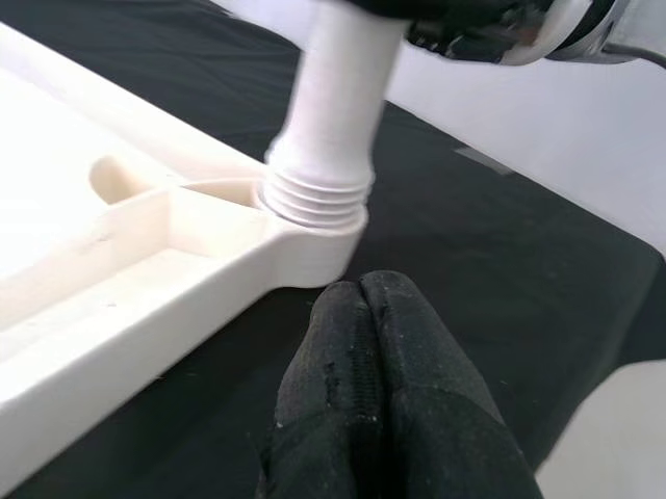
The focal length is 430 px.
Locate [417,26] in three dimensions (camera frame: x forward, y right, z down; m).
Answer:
(0.170, 0.033, -0.090)

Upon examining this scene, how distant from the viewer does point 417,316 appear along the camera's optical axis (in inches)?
2.95

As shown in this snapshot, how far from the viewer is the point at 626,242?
0.47 meters

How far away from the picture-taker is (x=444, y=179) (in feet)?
1.51

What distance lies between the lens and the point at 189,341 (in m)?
0.20

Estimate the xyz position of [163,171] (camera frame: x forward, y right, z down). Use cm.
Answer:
(26.4, -10.8, -4.9)

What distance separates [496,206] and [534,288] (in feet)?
0.41

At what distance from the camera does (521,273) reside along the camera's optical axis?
1.164 feet

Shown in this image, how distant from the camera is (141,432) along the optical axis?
0.579 feet

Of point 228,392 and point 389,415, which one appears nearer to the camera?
point 389,415

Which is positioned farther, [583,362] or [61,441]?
[583,362]

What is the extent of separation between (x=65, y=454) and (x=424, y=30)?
220mm

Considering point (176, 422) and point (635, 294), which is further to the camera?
point (635, 294)

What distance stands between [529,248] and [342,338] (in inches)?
14.47

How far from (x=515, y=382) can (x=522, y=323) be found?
57 mm

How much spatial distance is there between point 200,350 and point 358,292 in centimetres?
14.8

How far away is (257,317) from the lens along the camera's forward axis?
23.6 cm

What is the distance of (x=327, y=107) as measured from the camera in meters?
0.19

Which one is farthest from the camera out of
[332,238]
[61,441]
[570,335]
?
[570,335]

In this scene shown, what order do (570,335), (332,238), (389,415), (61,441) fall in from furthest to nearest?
(570,335), (332,238), (61,441), (389,415)

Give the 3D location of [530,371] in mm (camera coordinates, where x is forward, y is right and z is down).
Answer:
(271, 125, 79)

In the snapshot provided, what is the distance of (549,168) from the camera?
1.649 ft

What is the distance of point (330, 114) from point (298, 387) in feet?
0.51
